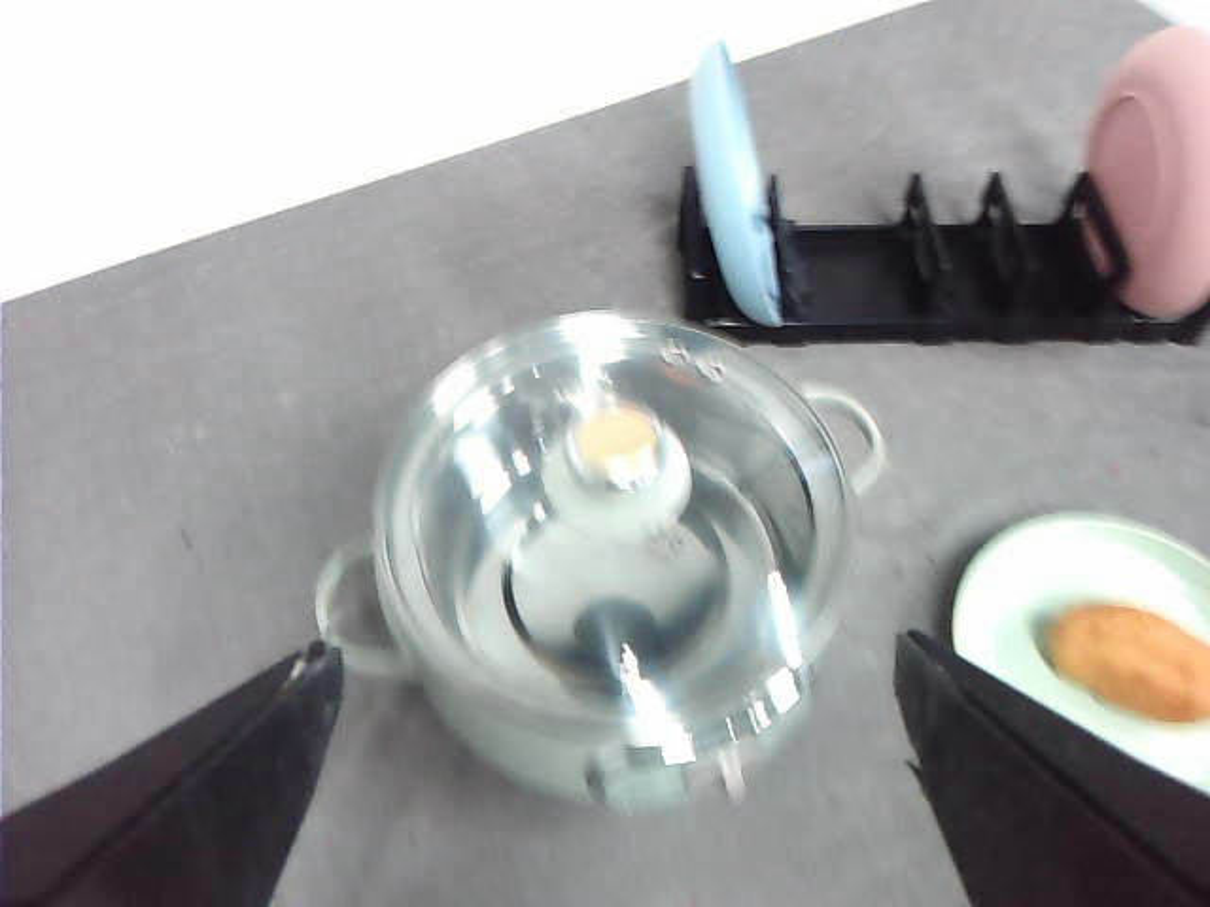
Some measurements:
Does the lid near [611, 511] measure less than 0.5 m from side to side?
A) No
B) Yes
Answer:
B
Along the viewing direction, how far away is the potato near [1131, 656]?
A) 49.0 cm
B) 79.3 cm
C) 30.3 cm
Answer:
A
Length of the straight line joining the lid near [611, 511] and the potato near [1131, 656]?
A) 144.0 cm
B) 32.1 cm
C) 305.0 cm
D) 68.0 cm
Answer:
B
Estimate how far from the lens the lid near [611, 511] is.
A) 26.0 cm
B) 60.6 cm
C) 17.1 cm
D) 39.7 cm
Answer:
D
